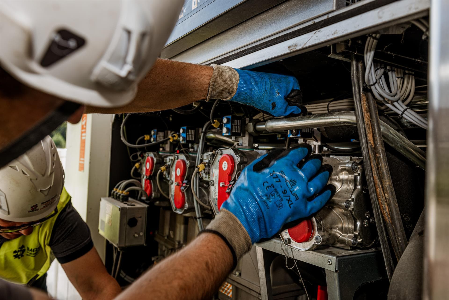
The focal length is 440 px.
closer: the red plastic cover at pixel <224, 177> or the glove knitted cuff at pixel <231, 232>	glove knitted cuff
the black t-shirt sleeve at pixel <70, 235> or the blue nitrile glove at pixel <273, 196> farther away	black t-shirt sleeve
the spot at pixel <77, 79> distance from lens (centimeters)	56
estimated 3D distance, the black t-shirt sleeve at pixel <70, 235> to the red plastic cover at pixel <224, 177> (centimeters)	56
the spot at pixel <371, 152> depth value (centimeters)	76
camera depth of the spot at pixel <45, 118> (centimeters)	58
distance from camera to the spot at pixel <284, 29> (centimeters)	81
